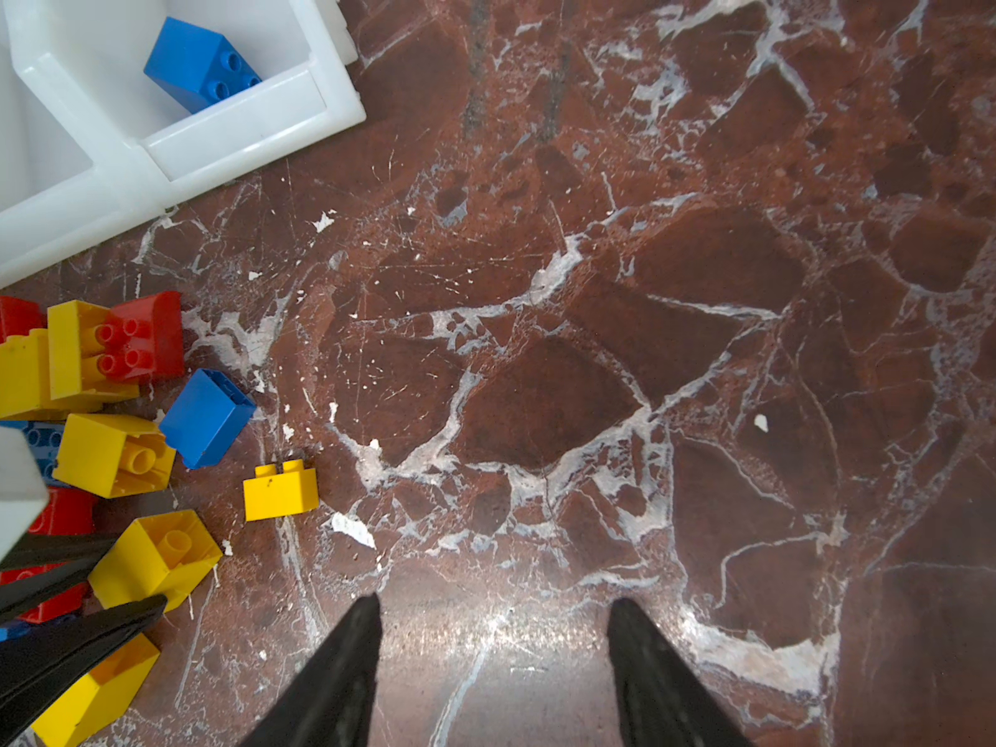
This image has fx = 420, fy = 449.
> Fingertips to the small yellow brick at <281, 492>, what's the distance in meters? A rough figure will do. Digits only.
0.16
